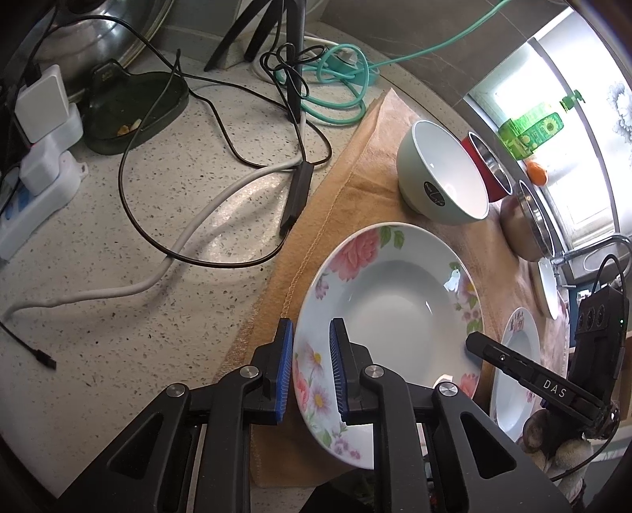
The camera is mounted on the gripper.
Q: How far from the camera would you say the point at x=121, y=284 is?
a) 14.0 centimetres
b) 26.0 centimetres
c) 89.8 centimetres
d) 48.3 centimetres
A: a)
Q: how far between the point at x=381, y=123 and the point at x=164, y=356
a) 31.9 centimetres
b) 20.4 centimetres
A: a)
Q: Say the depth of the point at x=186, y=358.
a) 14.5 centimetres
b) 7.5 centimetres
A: a)
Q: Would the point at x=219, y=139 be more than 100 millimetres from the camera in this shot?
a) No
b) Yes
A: b)
